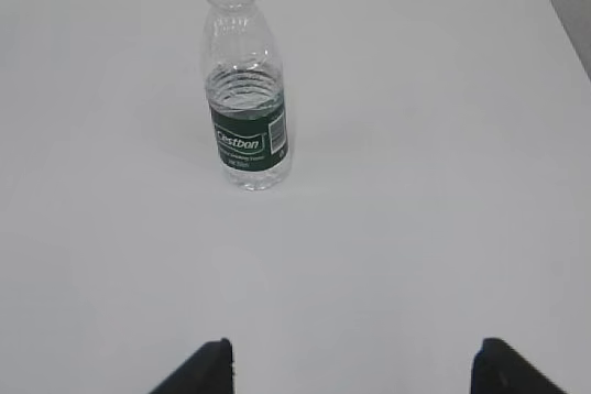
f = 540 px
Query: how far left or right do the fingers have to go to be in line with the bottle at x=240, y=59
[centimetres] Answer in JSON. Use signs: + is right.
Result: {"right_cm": -7.0}
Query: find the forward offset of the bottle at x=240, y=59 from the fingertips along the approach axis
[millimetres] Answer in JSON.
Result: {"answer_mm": 298}
